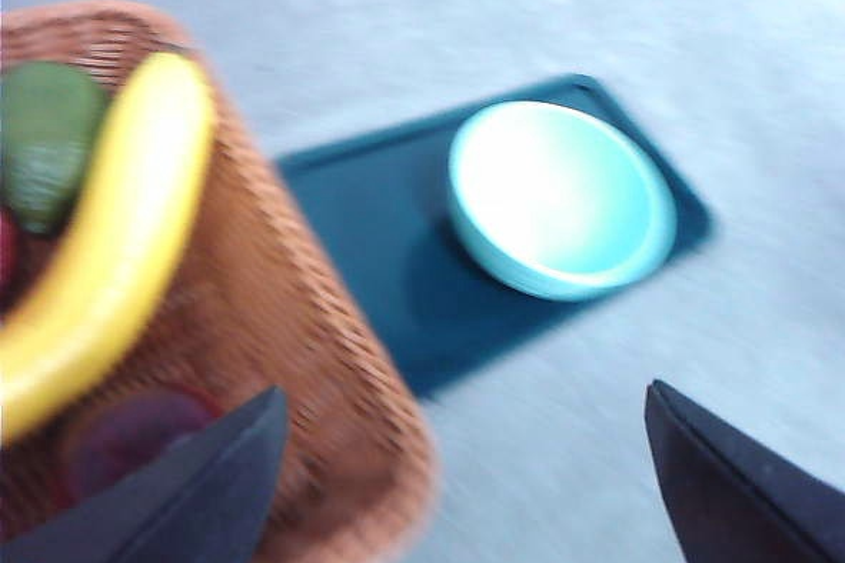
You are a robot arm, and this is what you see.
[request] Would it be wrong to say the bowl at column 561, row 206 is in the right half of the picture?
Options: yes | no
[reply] no
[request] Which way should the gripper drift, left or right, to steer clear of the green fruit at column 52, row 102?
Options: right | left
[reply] right
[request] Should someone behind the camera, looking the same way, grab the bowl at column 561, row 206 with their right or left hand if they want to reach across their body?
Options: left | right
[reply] left
